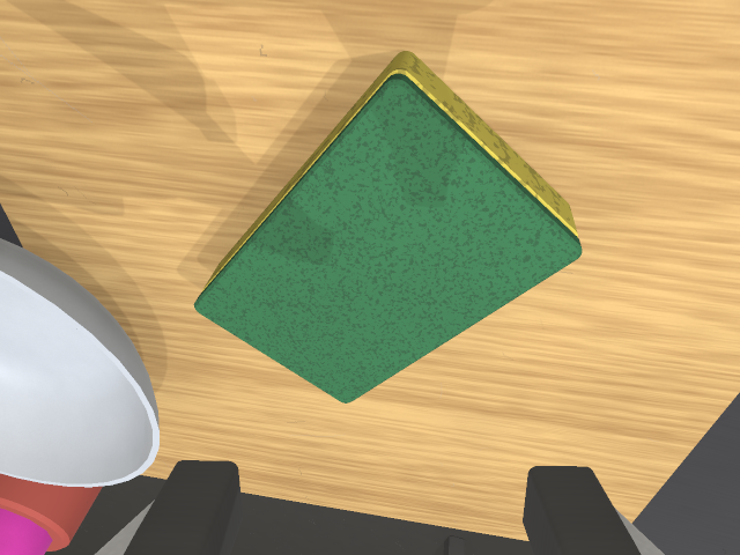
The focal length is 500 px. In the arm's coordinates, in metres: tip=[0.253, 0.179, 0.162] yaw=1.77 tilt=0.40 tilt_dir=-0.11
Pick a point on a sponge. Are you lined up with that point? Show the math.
Sponge: pixel (390, 239)
Going straight down, the gripper lands at: (421, 213)
Gap right in the image ≈ -0.009 m
Gap up in the image ≈ -0.010 m
Image right, in the arm's axes = (cos(yaw), sin(yaw)) = (cos(1.77), sin(1.77)) = (-0.198, 0.980)
Image up, in the arm's axes = (-sin(yaw), cos(yaw)) = (-0.980, -0.198)
Move = gap right × image right + gap up × image up = -0.009 × (-0.198, 0.980) + (-0.010) × (-0.980, -0.198) = (0.012, -0.007) m
Target = tip + move = (0.253, 0.179) + (0.012, -0.007) = (0.265, 0.172) m
Distance to move = √(0.012² + (-0.007)²) = 0.014 m
Lined up (within 0.02 m)? 0.014 < 0.02, so yes
